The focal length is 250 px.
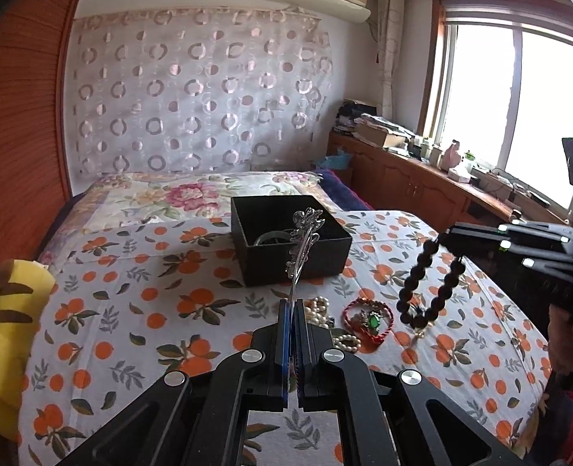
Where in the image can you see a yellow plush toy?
[2, 322]

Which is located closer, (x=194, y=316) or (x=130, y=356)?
(x=130, y=356)

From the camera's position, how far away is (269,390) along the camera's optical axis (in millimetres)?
63

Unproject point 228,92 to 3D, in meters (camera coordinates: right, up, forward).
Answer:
(-0.485, 1.164, 1.779)

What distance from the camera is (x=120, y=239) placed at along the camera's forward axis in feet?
1.05

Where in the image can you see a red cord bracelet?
[367, 319]

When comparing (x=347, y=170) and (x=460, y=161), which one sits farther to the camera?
(x=347, y=170)

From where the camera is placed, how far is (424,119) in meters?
1.68

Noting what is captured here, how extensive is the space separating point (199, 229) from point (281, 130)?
1952 mm

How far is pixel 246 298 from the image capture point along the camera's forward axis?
26.2cm

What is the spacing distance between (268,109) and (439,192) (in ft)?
5.00

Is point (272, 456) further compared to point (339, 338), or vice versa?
point (339, 338)

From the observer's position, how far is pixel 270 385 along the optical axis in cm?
6.5

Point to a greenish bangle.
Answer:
(267, 237)

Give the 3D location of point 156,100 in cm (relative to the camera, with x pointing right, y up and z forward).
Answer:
(-104.0, 107.8, 158.4)

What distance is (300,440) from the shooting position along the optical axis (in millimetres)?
136

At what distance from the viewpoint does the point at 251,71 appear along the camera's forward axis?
1735 mm

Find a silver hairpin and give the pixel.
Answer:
(302, 244)

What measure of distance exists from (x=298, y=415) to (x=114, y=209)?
42.24 inches

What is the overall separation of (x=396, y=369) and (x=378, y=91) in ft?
7.91

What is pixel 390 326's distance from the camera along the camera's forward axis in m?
0.24

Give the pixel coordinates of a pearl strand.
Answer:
(324,317)
